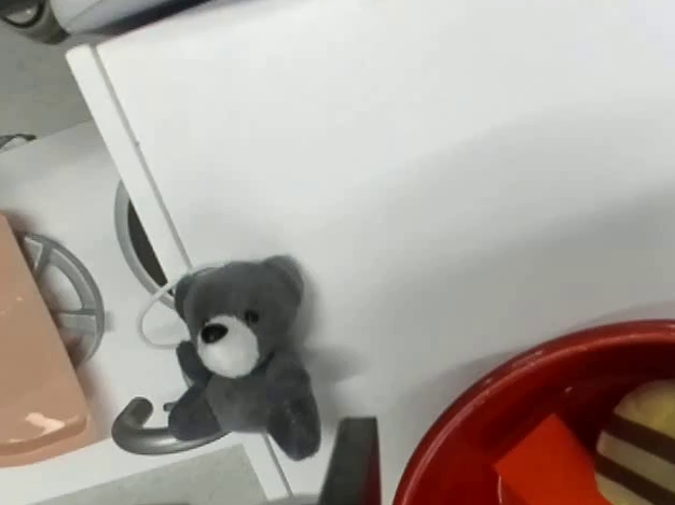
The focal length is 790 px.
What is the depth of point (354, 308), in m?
0.276
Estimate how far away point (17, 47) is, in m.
1.008
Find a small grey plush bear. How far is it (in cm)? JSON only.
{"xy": [237, 299], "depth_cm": 24.6}
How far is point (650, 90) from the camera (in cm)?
24.6
